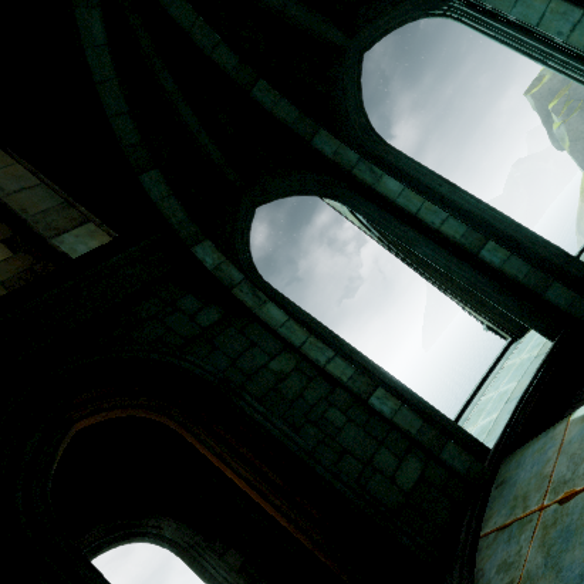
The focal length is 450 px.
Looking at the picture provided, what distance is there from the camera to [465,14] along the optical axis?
743 cm

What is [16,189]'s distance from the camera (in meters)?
6.83

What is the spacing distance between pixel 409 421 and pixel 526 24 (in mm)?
6008

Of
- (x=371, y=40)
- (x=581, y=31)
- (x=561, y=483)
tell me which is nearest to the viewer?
(x=561, y=483)

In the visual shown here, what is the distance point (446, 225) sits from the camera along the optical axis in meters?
7.70

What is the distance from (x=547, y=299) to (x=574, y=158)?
72.7 m

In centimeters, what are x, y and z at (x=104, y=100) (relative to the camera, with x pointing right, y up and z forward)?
(-258, 263, 651)

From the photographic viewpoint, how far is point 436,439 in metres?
6.15

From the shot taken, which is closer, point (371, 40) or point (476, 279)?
point (476, 279)

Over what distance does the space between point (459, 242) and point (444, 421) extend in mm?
2969

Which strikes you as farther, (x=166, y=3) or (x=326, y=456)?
(x=166, y=3)

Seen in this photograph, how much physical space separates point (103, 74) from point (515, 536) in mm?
7508

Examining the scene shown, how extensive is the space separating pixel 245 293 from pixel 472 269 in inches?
153

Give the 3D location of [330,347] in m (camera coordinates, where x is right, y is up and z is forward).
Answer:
(0.62, -0.90, 7.15)

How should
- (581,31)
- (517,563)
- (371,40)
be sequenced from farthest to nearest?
(371,40) > (581,31) > (517,563)

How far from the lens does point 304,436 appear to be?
228 inches

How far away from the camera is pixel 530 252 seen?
7.54m

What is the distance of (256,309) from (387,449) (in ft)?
9.02

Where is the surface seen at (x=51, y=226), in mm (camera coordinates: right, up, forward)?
(-3342, 889, 6513)

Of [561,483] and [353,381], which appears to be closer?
[561,483]

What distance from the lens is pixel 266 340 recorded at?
22.0ft

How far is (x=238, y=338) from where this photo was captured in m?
6.60

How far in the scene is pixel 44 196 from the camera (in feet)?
22.5
